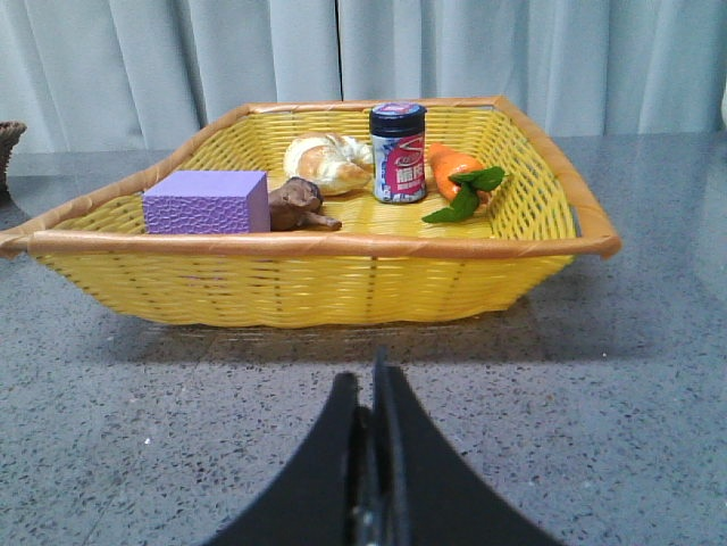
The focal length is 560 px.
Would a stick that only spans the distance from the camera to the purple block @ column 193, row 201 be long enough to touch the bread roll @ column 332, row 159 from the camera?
no

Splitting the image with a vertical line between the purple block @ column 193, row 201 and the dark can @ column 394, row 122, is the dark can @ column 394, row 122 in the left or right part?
right

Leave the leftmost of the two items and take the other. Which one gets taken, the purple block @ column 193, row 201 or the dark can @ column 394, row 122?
the dark can

